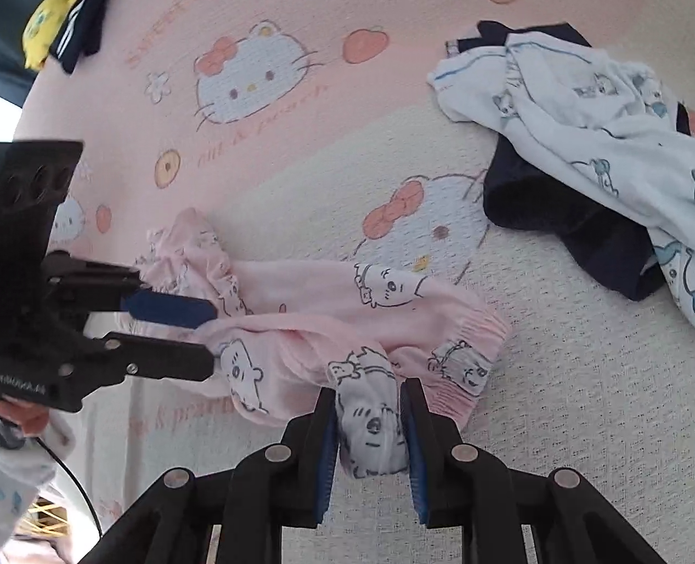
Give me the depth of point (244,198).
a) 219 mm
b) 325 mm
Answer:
b
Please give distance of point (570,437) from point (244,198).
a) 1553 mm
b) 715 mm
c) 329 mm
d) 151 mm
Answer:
c
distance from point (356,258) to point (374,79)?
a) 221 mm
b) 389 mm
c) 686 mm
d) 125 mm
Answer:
a
